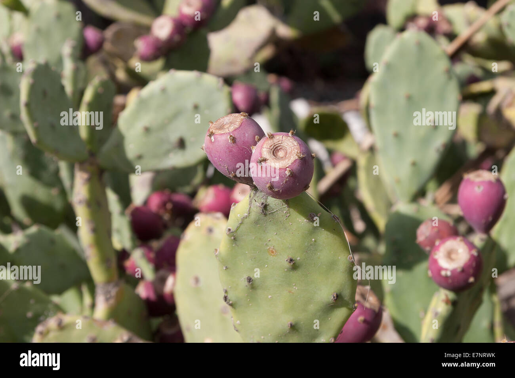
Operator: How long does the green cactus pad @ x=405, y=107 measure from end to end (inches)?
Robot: 7.8
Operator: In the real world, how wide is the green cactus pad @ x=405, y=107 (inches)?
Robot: 4.0
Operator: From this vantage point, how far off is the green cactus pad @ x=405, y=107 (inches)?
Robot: 36.2
